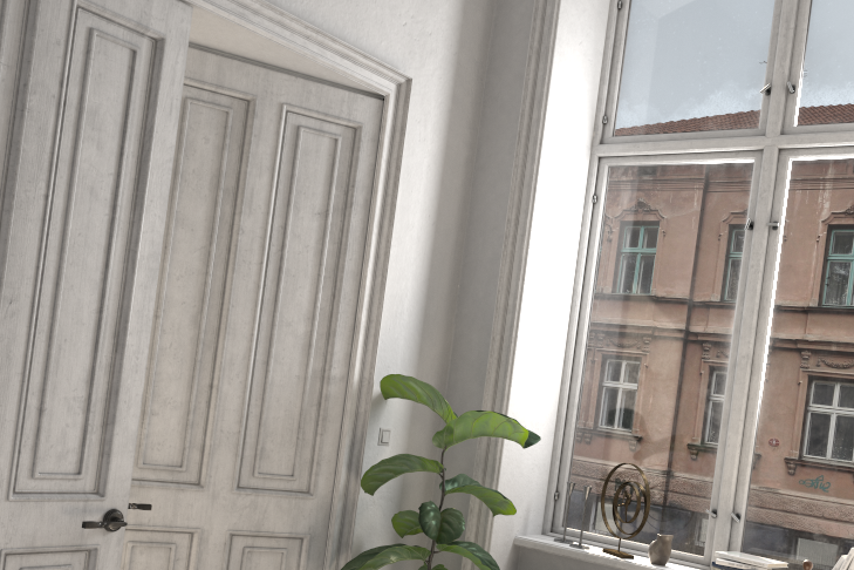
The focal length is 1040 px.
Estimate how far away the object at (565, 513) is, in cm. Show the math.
Edges: (568, 482), (561, 542)
True span: about 29.0 cm
Span in pixels = sqrt((568 - 561)^2 + (542 - 482)^2) = 60 px
Distance from the camera = focal length * true span / span in pixels = 1040 * 29.0 / 60 = 502.7 cm
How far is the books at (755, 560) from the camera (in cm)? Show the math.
Edges: (714, 553), (786, 568)
True span: about 31.2 cm
Span in pixels = sqrt((786 - 714)^2 + (568 - 553)^2) = 74 px
Distance from the camera = focal length * true span / span in pixels = 1040 * 31.2 / 74 = 438.5 cm
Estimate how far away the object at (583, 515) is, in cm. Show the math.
Edges: (585, 486), (577, 547)
True span: about 28.9 cm
Span in pixels = sqrt((585 - 577)^2 + (547 - 486)^2) = 62 px
Distance from the camera = focal length * true span / span in pixels = 1040 * 28.9 / 62 = 484.8 cm
